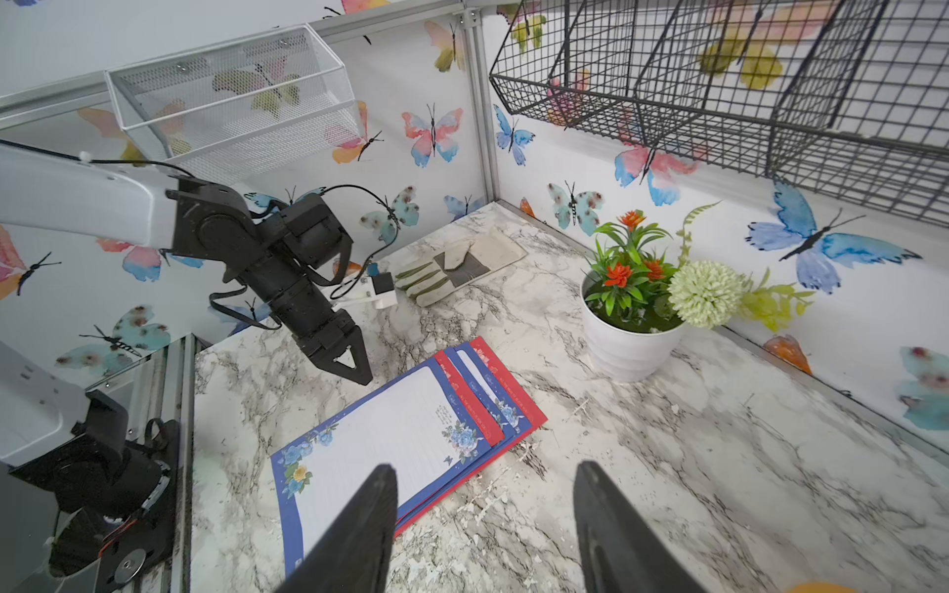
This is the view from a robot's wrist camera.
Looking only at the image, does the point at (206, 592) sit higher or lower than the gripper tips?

lower

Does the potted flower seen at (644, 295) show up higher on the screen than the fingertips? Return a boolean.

true

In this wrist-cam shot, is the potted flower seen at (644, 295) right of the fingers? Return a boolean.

true

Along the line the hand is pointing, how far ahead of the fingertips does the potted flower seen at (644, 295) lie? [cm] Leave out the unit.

26.8

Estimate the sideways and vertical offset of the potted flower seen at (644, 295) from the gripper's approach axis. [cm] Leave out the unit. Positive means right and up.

18.3, -7.7

